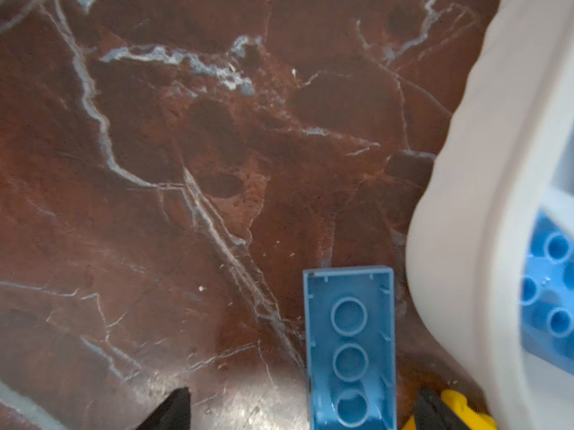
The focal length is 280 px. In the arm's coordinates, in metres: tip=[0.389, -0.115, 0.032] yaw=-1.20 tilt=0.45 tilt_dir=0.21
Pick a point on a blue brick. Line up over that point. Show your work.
Blue brick: at (351, 364)
Spot straight below the gripper: (297, 376)
Error right in the image: about 0.018 m
Error up in the image: about 0.009 m
Image right, in the arm's axes = (cos(yaw), sin(yaw)) = (cos(-1.20), sin(-1.20)) = (0.362, -0.932)
Image up, in the arm's axes = (-sin(yaw), cos(yaw)) = (0.932, 0.362)
Move = error right * image right + error up * image up = 0.018 * (0.362, -0.932) + 0.009 * (0.932, 0.362) = (0.015, -0.014) m
Goal = tip + move = (0.389, -0.115) + (0.015, -0.014) = (0.404, -0.129) m
Length of the move = sqrt(0.015^2 + (-0.014)^2) = 0.021 m
Lined up to begin with (within 0.02 m)? 0.021 >= 0.02, so no
